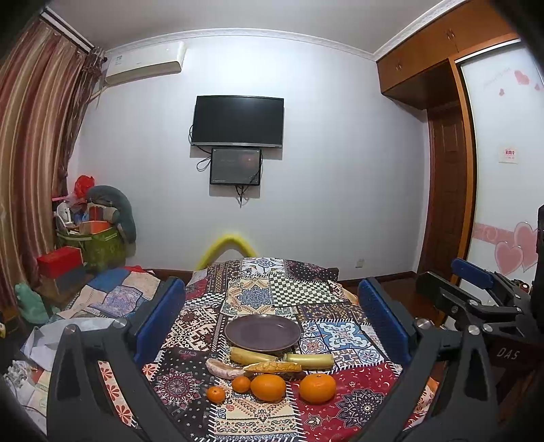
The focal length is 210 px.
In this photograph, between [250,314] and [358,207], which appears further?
[358,207]

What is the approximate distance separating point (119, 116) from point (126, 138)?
0.880ft

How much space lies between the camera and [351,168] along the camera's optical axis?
176.1 centimetres

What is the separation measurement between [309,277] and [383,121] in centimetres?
178.4

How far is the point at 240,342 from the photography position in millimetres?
432

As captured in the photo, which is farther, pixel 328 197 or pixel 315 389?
pixel 328 197

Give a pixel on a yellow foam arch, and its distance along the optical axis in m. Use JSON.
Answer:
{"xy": [228, 239], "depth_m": 1.679}

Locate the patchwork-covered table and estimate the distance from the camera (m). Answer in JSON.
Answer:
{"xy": [281, 289], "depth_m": 0.763}

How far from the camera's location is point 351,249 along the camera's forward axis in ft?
6.22

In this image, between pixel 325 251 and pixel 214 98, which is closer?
pixel 214 98

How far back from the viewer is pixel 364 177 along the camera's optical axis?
1.79 m

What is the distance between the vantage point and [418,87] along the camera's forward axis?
1.31m

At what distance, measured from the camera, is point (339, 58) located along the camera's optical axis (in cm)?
157.1

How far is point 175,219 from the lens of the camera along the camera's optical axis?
5.276 feet

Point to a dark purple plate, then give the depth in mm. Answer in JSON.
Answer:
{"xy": [262, 333], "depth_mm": 490}

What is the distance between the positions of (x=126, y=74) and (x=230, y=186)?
5.127ft

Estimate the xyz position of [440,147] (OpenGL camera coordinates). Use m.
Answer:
(1.789, 0.769, -1.604)

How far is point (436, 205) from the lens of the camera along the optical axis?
1739mm

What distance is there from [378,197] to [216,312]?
5.982ft

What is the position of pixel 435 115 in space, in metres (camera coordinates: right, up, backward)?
(1.811, 1.160, -1.580)
